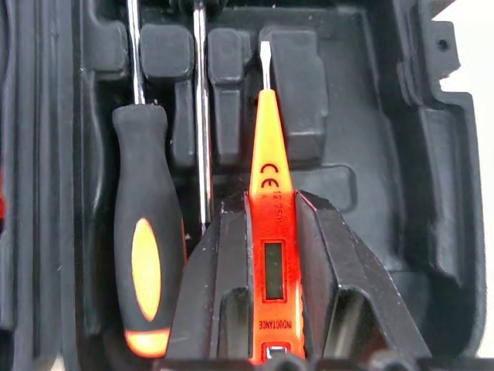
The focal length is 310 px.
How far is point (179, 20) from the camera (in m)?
0.12
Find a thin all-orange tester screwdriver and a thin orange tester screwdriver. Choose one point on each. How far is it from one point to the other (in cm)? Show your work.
Thin all-orange tester screwdriver: at (272, 232), depth ≈ 9.6 cm
Thin orange tester screwdriver: at (268, 201), depth ≈ 9.8 cm
Offset across the image ≈ 1.0 cm
Depth offset = 9.8 - 9.6 = 0.2 cm
Total distance = √(offset across the image² + depth offset²) = √(1.0² + 0.2²) = 1.0 cm
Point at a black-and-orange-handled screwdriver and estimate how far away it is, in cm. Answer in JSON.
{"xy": [147, 262], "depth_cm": 9.5}
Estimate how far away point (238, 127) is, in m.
0.11
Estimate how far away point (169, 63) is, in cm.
10.5
